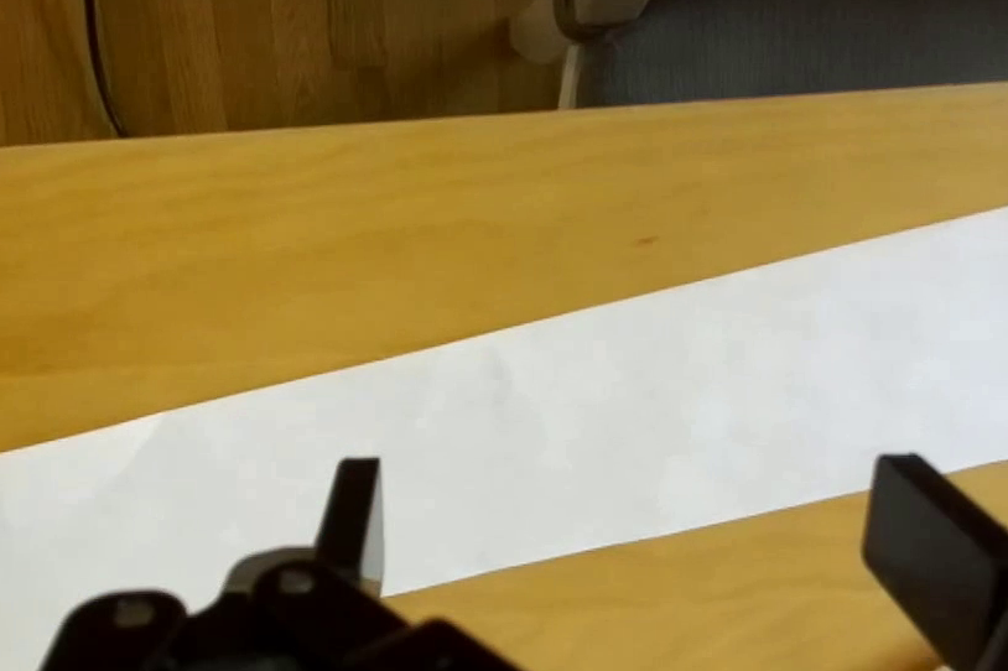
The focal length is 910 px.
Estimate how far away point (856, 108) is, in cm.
23.9
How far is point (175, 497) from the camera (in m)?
0.267
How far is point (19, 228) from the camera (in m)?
0.249
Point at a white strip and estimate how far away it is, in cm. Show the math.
Position in the image: (1002, 334)
Edges: (476, 338), (530, 561)
Size in the image = √((530 − 476)² + (561 − 338)²) = 229 px
Real size ≈ 6.9 cm
Depth = focal length × real size ÷ size in the image = 910 × 6.9 ÷ 229 = 27.4 cm
